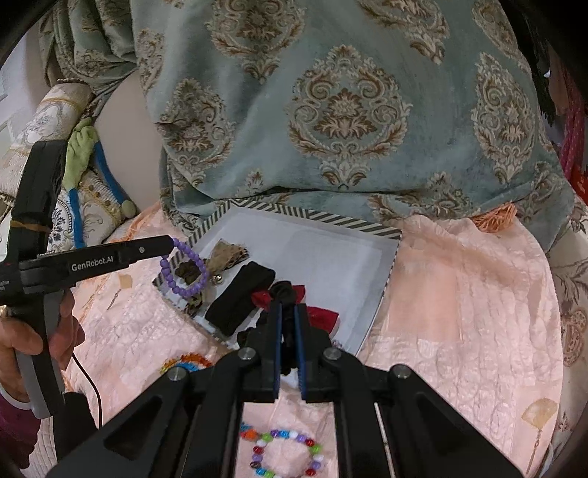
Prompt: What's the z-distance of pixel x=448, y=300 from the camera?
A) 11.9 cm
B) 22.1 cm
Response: B) 22.1 cm

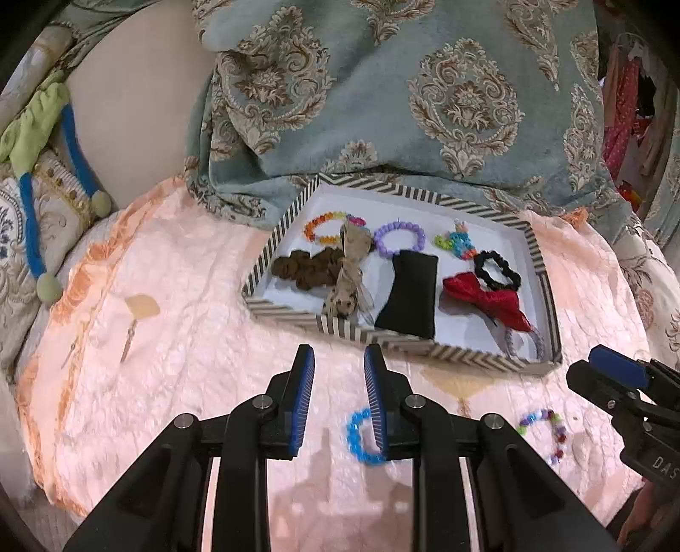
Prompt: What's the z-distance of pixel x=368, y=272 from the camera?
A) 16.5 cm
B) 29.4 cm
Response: B) 29.4 cm

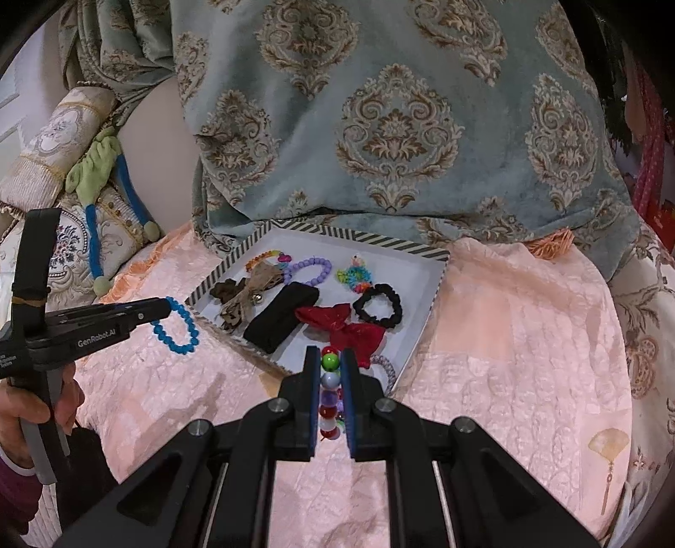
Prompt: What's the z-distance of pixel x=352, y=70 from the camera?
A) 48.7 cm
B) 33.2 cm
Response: B) 33.2 cm

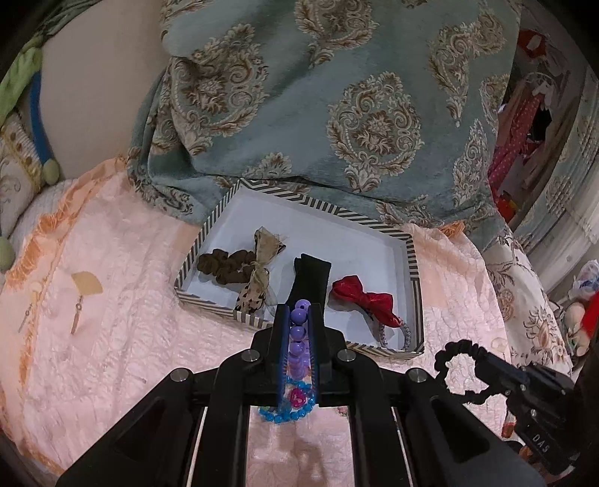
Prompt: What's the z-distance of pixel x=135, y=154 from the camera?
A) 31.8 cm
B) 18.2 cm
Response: A) 31.8 cm

